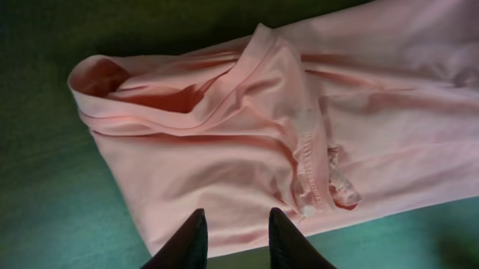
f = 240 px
Q1. The pink cloth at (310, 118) — how far ahead of the fingertips along the approach axis (cm)? No need to be exact. Answer in JSON.
A1. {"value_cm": 12}

Q2. How much left-right adjustment before the fingers are lined up with the pink cloth (cm)? No need to be exact. Answer in JSON. Count right as positive.
A2. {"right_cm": 6}

